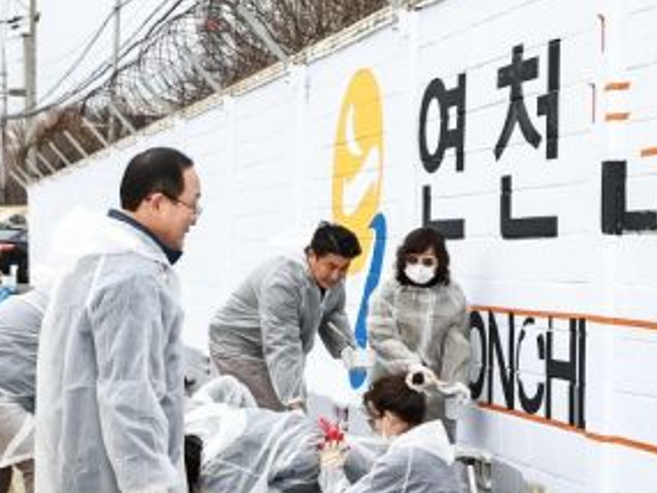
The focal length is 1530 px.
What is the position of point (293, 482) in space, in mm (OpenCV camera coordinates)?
(-141, 962, 6183)

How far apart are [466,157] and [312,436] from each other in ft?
5.96

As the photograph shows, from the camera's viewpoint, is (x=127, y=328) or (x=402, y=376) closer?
(x=127, y=328)

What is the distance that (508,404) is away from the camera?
6776mm

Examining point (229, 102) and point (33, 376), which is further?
point (229, 102)

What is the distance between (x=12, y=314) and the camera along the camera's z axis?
629 cm

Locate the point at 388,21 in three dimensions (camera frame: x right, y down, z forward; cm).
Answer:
(33, -125, 852)

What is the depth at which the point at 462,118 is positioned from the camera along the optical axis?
740 cm

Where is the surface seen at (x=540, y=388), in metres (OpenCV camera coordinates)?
(0.89, 0.60, 6.38)

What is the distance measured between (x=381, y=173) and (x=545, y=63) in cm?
238

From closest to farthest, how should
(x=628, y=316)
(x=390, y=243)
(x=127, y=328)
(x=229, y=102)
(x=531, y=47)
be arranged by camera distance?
(x=127, y=328)
(x=628, y=316)
(x=531, y=47)
(x=390, y=243)
(x=229, y=102)

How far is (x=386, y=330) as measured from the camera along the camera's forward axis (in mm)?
7122

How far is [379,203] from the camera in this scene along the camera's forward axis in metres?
8.67

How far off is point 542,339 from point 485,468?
98cm

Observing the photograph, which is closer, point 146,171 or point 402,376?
point 146,171

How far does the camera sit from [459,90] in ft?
24.4

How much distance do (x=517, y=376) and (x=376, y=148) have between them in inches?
96.6

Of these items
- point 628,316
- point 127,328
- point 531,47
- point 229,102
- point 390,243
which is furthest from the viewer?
point 229,102

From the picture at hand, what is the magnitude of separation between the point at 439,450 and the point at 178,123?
979 centimetres

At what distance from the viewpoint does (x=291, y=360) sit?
7.47 meters

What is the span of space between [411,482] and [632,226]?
1.31 metres

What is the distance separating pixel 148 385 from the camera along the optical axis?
4376mm

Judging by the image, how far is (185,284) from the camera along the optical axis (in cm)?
1525
